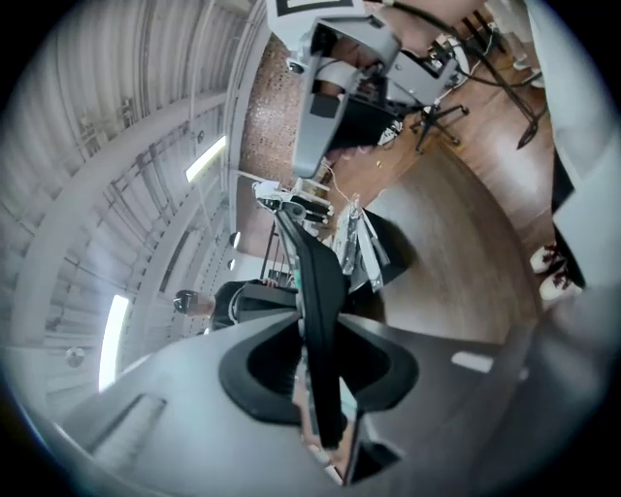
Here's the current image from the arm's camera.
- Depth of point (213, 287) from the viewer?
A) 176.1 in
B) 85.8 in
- A
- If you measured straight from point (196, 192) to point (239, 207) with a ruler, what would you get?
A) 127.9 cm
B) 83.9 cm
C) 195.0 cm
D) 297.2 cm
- C
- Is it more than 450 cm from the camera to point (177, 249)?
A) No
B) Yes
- A
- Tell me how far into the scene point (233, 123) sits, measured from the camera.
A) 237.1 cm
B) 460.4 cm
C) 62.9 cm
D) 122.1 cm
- A
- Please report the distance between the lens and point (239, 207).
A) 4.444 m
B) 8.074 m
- A
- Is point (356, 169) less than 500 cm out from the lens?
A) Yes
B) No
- A
